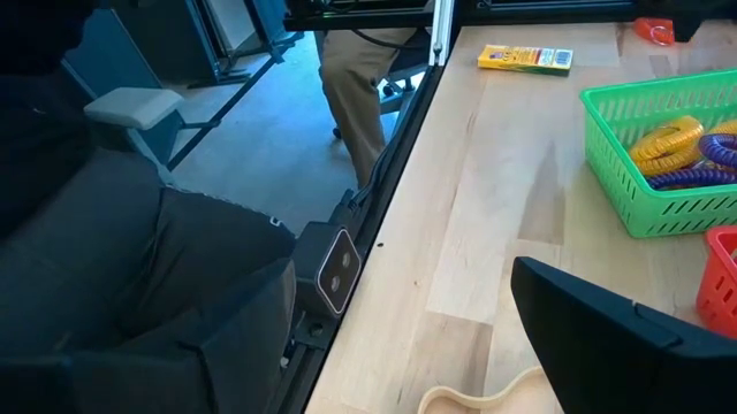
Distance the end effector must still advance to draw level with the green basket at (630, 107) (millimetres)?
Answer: around 194 mm
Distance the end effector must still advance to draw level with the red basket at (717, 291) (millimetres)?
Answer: around 63 mm
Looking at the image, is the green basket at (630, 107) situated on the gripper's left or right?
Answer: right
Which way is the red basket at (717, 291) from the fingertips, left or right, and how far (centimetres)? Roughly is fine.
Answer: right 16 cm
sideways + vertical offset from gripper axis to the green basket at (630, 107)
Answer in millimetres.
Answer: right 182 mm; up 28 mm
